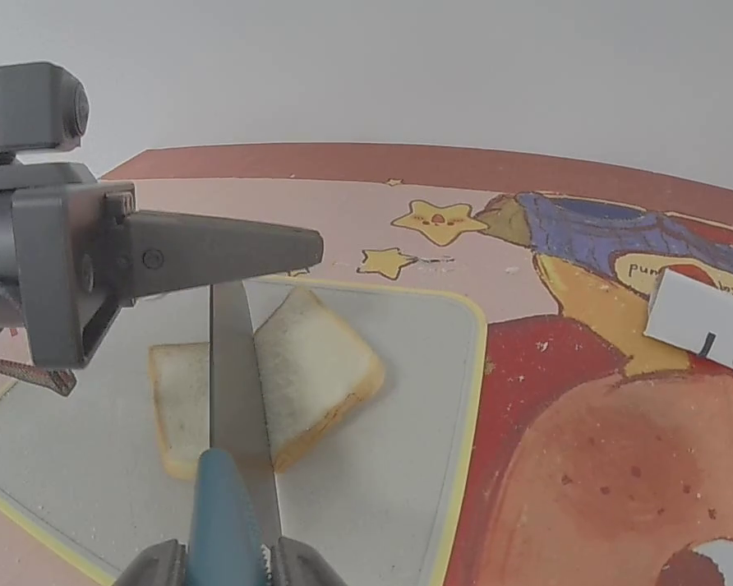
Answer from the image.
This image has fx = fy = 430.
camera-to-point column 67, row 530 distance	12.9 centimeters
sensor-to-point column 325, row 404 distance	16.7 centimeters
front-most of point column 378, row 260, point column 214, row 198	point column 378, row 260
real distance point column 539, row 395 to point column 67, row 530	21.2 centimeters
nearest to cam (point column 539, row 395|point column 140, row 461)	point column 140, row 461
